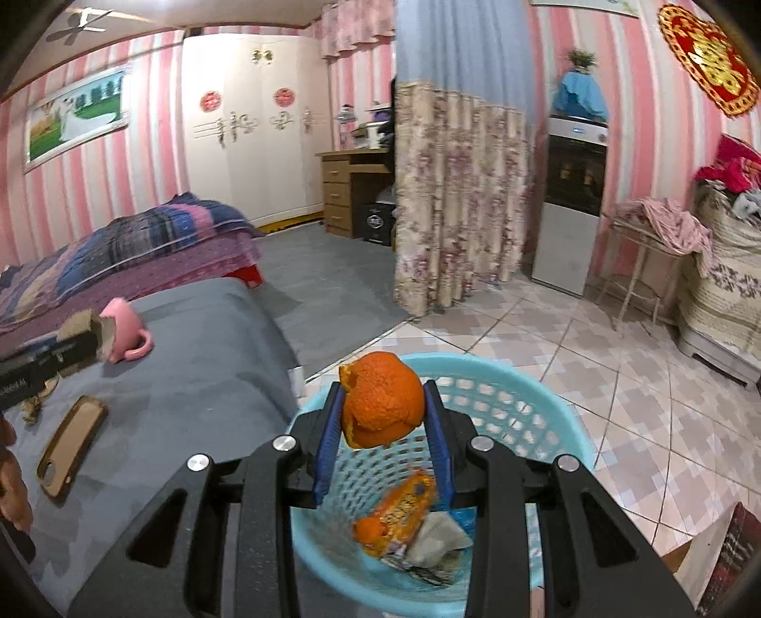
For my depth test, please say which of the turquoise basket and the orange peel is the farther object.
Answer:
the turquoise basket
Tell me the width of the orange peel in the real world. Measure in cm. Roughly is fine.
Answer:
3 centimeters, roughly.
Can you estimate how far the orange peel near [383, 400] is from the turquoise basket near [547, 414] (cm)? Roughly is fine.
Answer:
I get 22 centimeters.
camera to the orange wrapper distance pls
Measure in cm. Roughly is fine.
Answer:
Roughly 31 centimeters from the viewpoint.
